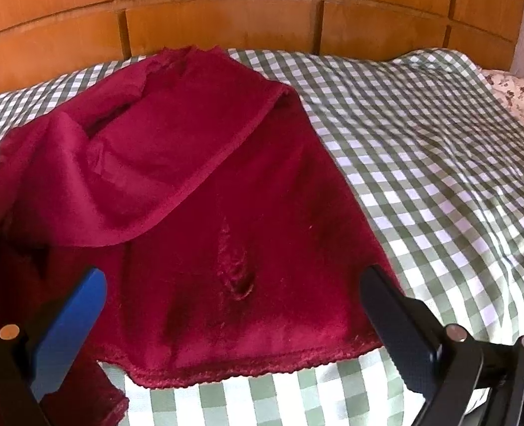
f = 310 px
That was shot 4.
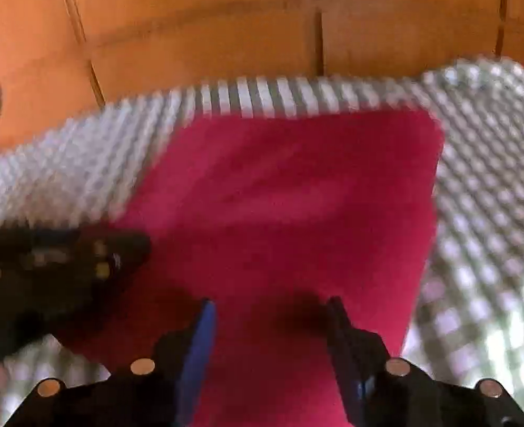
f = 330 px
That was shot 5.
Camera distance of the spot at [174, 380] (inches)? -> 2.7 inches
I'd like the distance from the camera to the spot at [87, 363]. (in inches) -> 7.3 inches
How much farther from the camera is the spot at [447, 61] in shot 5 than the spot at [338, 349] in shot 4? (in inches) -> 12.7 inches
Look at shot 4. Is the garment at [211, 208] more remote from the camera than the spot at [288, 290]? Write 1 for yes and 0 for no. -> 1
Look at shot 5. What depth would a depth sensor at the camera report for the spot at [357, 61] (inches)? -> 20.1 inches
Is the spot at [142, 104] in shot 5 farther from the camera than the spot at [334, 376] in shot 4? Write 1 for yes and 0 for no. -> 1
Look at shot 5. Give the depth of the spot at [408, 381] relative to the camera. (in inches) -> 2.5 inches
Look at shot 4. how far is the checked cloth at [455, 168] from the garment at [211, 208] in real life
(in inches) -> 11.9 inches
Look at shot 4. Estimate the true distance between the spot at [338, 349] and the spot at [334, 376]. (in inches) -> 0.7 inches
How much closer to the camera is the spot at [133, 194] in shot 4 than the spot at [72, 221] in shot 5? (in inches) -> 2.6 inches
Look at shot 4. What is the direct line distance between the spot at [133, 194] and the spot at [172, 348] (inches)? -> 5.3 inches
